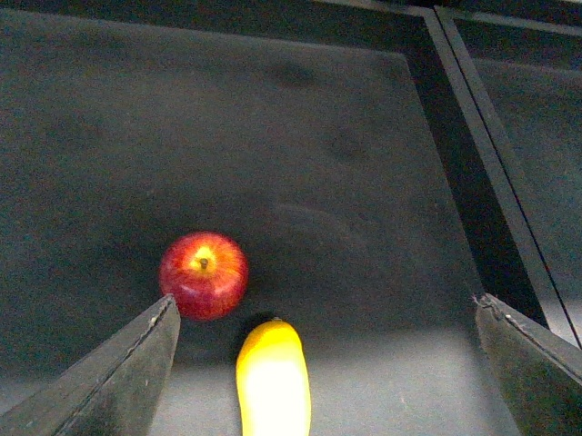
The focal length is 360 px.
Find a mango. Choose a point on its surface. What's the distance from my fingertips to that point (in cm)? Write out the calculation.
Where the fingertips would meet: at (320, 303), depth ≈ 10.0 cm
Mango: at (274, 382), depth ≈ 28.2 cm
Ahead = object depth − fingertip depth = 28.2 − 10.0 = 18.2 cm
Right of the fingertips ≈ -2.2 cm
Down from the fingertips ≈ 10.3 cm
Total distance = √(ahead² + right² + down²) = √(18.2² + (-2.2)² + 10.3²) = 21.0 cm
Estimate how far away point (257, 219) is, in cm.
40.8
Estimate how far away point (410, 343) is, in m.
0.371
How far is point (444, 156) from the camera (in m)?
0.497
